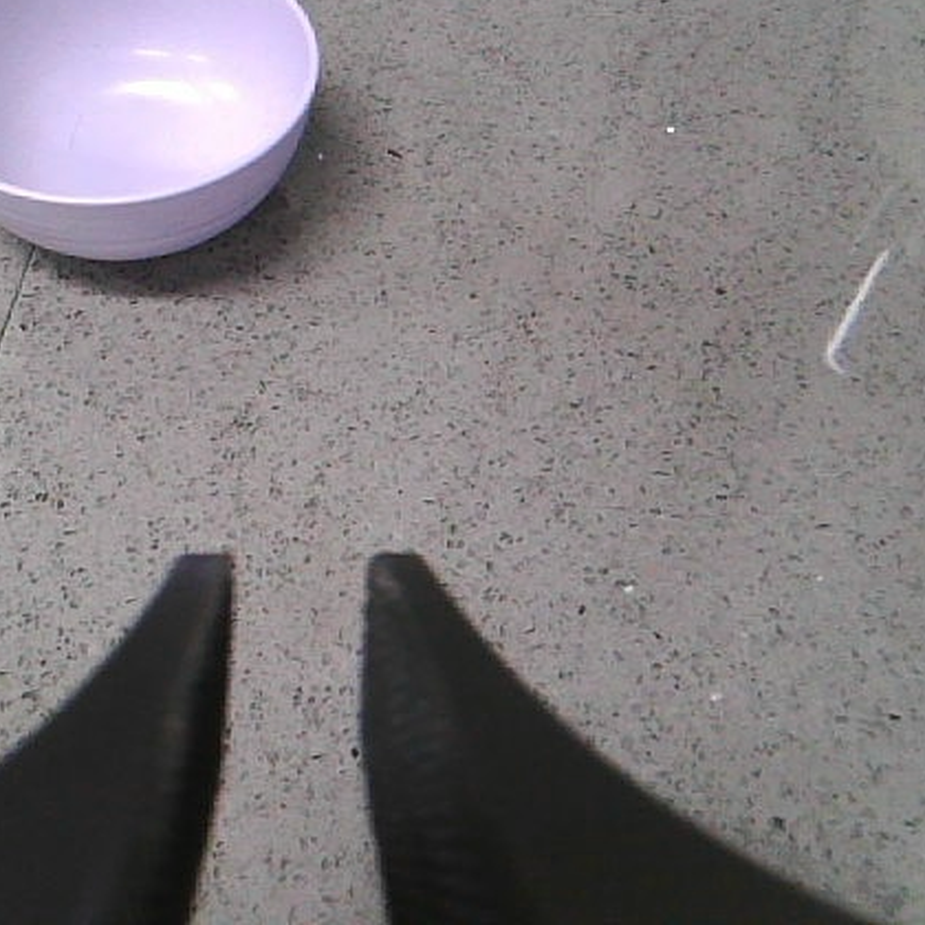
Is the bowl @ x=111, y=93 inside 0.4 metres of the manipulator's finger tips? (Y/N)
Y.
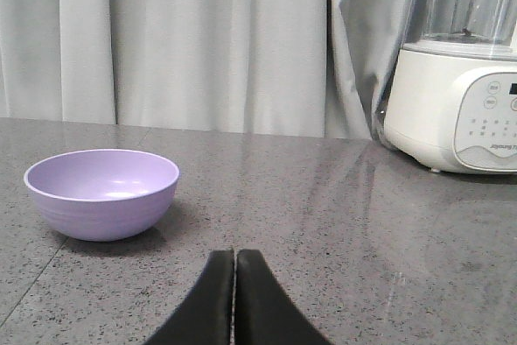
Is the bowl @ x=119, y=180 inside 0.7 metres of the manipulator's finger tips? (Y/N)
Y.
